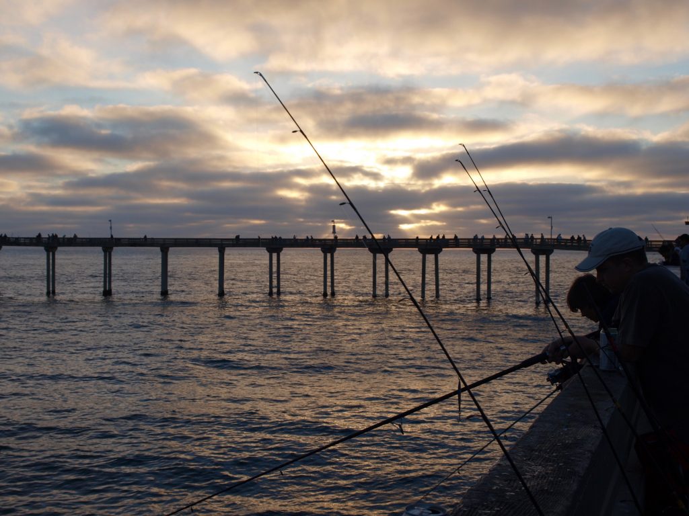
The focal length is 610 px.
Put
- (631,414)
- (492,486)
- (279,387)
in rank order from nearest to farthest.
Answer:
1. (492,486)
2. (631,414)
3. (279,387)

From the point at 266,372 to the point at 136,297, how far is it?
3832cm

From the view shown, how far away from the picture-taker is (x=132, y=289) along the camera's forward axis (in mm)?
69062

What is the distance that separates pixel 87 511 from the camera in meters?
9.70

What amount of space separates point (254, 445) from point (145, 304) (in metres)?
38.6

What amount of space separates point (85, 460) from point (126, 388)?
6.56 meters

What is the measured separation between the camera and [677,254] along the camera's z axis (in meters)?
15.6

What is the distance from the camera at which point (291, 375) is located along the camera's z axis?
2028 centimetres

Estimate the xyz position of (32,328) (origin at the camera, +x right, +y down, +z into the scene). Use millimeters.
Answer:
(-17180, 3911, 33438)

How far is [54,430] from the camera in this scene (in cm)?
1393

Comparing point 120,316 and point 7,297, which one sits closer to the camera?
point 120,316

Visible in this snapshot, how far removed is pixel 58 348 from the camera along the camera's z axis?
87.0 ft

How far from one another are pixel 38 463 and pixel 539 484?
37.6 feet

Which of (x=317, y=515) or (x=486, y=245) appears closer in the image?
(x=317, y=515)

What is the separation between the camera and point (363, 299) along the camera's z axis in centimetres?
5534

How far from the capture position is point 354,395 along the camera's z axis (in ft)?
56.1

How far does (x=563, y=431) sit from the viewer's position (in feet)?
14.6

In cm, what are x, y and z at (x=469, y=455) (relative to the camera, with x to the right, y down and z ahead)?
(252, 397, 1219)

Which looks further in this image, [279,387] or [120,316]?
[120,316]

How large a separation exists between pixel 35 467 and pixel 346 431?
6.26 metres

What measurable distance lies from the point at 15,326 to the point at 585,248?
43434 millimetres

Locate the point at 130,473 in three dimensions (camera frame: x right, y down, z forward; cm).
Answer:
(-401, 403, 1134)

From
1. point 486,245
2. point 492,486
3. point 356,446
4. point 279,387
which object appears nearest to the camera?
point 492,486
